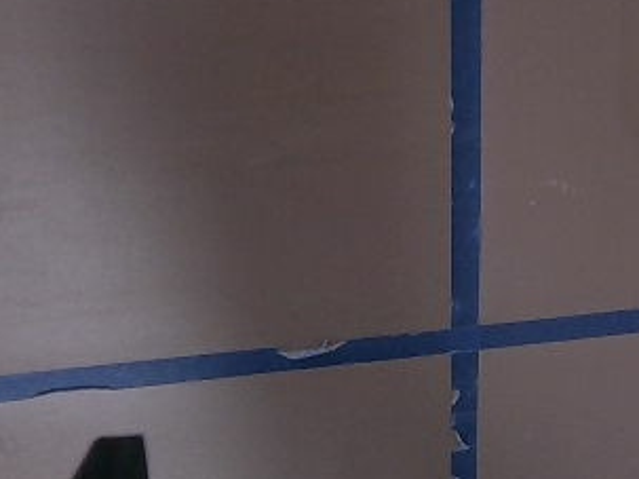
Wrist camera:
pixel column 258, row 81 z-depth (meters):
0.293
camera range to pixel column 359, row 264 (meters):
0.321
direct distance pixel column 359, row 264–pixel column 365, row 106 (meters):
0.053
